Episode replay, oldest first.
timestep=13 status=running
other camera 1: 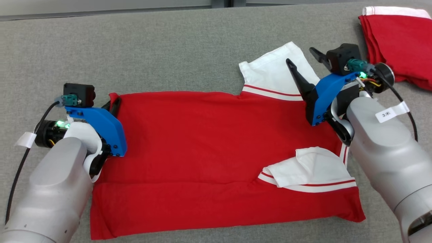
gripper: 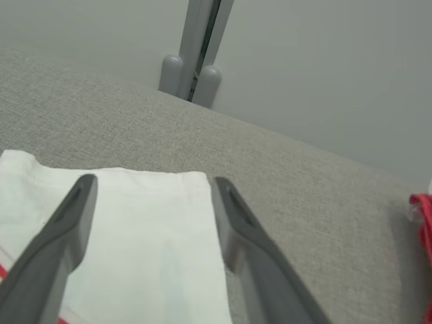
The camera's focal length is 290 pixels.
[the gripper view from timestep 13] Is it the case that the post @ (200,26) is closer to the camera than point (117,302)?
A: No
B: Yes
A
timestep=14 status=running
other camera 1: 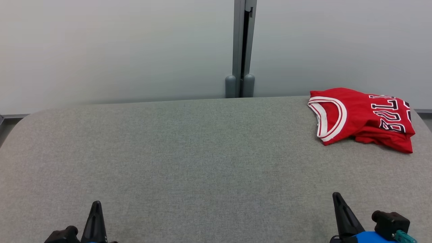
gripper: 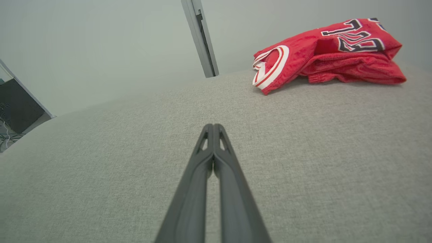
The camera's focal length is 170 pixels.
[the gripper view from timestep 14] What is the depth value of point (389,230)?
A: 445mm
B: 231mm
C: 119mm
C
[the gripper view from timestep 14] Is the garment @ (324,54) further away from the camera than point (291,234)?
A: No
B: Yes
B
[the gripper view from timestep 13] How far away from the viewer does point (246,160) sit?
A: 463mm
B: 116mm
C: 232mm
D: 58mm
C
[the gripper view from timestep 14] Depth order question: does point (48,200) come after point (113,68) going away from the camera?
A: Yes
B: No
B
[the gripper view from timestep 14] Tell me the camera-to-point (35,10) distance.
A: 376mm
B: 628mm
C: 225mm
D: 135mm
B
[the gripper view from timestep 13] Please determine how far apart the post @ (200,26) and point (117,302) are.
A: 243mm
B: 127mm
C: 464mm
C
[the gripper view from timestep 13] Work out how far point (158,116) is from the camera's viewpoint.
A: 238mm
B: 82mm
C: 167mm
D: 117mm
A
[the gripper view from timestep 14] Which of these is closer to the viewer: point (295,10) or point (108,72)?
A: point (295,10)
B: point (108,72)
A
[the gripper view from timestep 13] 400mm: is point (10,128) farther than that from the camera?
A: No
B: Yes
A
